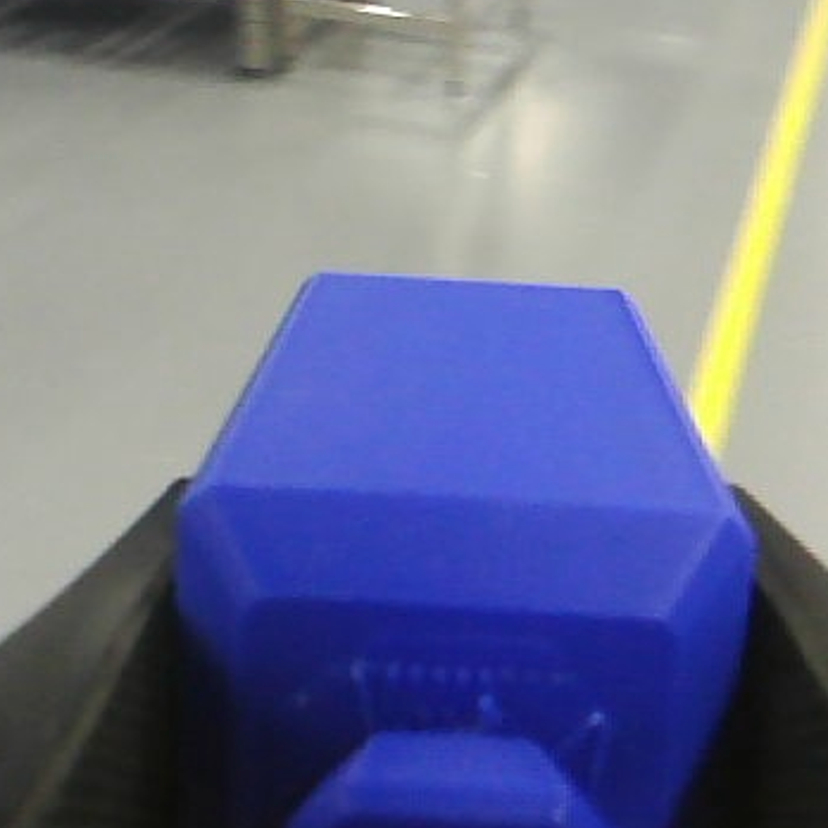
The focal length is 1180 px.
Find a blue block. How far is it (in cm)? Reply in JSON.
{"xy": [460, 519], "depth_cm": 9.2}
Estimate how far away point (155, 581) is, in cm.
9.3
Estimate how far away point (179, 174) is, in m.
2.50
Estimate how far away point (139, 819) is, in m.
0.08
